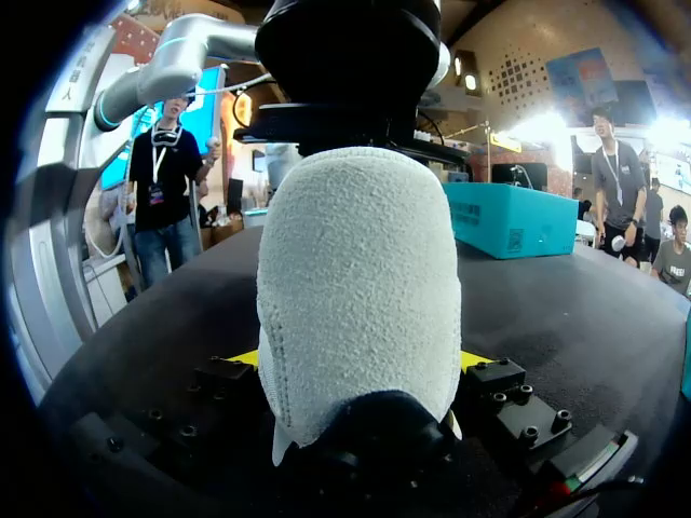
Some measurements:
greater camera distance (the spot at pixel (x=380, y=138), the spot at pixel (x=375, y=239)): spot at pixel (x=380, y=138)
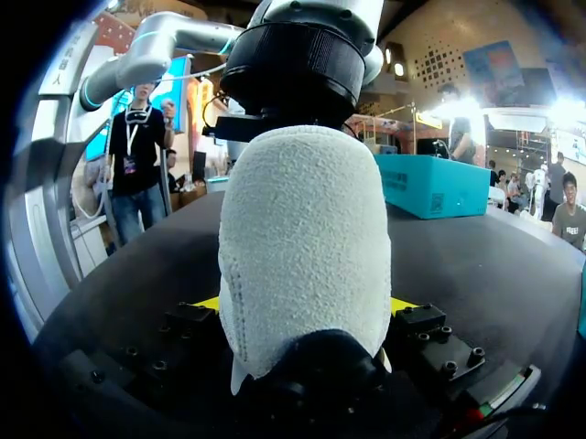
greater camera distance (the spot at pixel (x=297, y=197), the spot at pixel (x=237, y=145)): spot at pixel (x=237, y=145)
